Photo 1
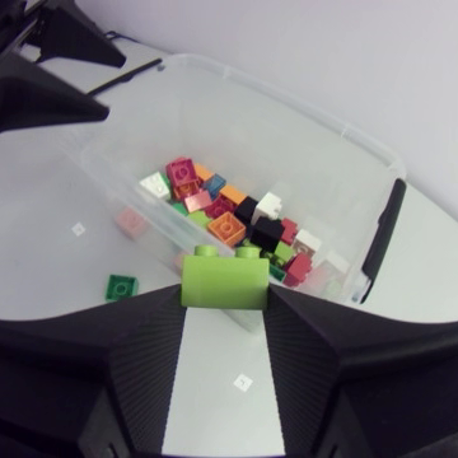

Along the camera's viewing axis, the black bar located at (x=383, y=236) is 17.3 cm out.
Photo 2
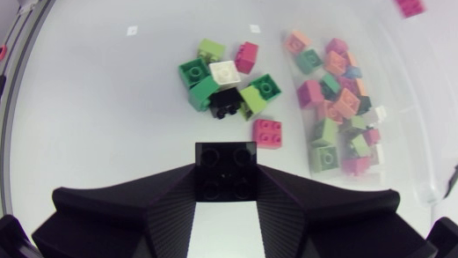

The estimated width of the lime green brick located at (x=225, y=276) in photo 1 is 1.9 cm.
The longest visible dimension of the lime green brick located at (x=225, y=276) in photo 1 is 3.1 cm.
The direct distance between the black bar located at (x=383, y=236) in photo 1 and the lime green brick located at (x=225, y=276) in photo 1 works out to 12.6 cm.
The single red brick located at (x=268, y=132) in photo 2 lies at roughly 23.1 cm from the camera.
